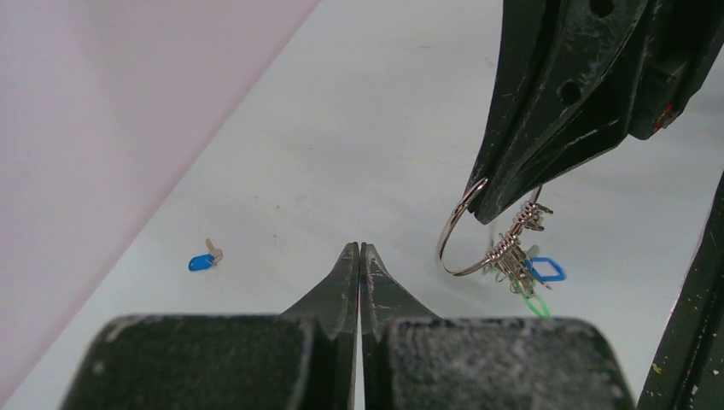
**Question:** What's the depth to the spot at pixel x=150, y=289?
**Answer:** Approximately 56.5 centimetres.

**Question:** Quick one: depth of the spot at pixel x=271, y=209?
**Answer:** The camera is 54.4 centimetres from the spot at pixel x=271, y=209.

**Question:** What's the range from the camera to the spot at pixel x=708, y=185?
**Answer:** 34.2 centimetres or so.

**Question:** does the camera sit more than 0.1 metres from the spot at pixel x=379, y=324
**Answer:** Nope.

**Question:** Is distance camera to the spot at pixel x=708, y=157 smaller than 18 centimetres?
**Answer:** Nope.

